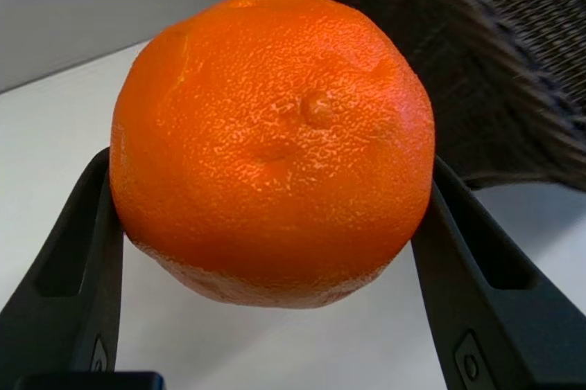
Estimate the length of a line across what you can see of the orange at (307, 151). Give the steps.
Actual size ≈ 6.4 cm
Endpoints: (111, 144), (433, 157)
Size in the image = √((433 - 111)² + (157 - 144)²) = 322 px
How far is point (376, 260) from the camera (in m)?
0.084
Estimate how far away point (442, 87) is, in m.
0.192
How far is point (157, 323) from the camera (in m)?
0.193
